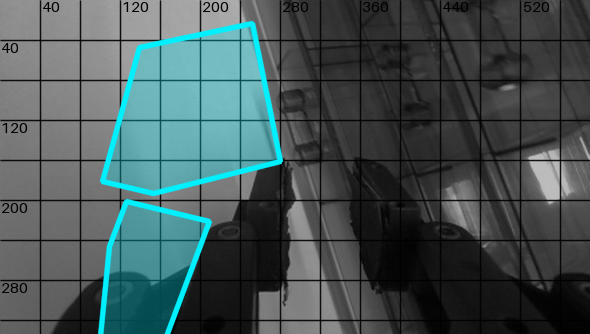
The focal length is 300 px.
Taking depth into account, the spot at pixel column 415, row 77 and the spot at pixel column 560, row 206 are 6 cm apart.
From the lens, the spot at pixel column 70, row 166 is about 12 cm away.
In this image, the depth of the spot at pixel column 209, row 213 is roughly 13 cm.
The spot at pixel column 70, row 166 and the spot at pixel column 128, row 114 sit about 3 cm from each other.
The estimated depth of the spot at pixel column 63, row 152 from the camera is 12 cm.
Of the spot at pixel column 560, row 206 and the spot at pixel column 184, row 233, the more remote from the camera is the spot at pixel column 184, row 233.
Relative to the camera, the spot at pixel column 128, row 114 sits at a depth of 13 cm.
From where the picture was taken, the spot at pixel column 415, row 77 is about 12 cm away.
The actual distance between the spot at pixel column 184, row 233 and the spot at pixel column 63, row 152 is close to 6 cm.
